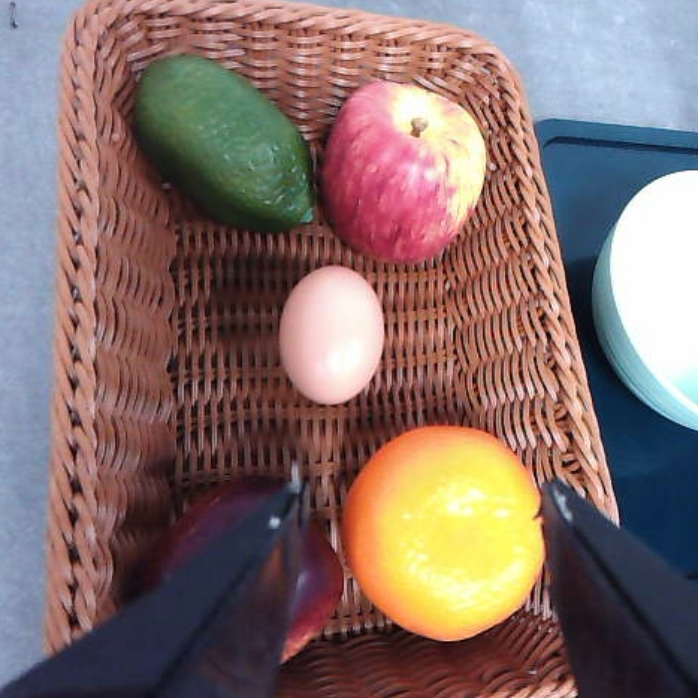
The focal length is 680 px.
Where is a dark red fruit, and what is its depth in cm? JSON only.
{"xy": [320, 582], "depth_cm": 22.6}
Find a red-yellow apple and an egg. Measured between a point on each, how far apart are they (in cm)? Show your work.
Red-yellow apple: pixel (402, 169), depth ≈ 27.0 cm
Egg: pixel (332, 332), depth ≈ 27.0 cm
Offset in the image plane ≈ 7.1 cm
Depth offset = 27.0 - 27.0 = 0.0 cm
Straight-line distance = √(offset in the image plane² + depth offset²) = √(7.1² + 0.0²) = 7.1 cm
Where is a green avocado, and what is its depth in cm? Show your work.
Pixel: (224, 142)
Opposite edges: (186, 194), (266, 97)
Apparent span = √((266 - 186)² + (194 - 97)²) = 126 px
Physical span ≈ 5.3 cm
Distance = focal length × physical span / apparent span = 680 × 5.3 / 126 = 28.6 cm
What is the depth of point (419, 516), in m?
0.239
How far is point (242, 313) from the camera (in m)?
0.306
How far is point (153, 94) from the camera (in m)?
0.269
